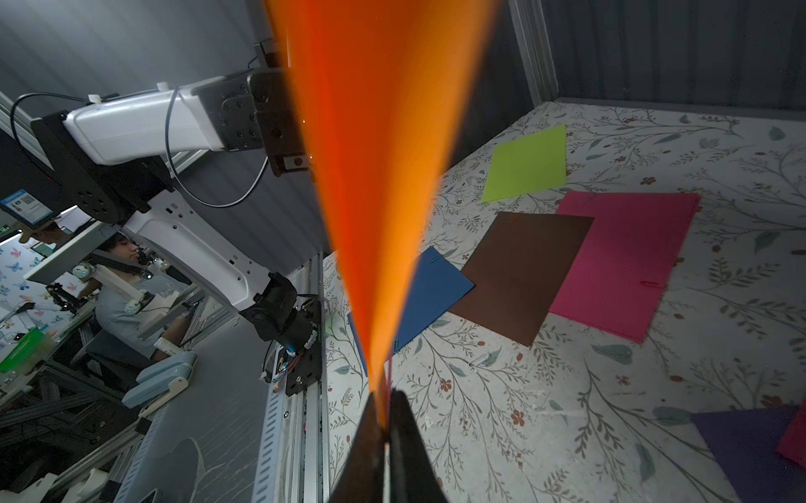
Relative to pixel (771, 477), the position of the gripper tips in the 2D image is higher.
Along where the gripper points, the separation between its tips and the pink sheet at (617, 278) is 0.217m.
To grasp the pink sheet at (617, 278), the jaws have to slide right.
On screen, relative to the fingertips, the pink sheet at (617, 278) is higher.
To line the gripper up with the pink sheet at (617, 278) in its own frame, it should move 0.261m right and 0.089m down.
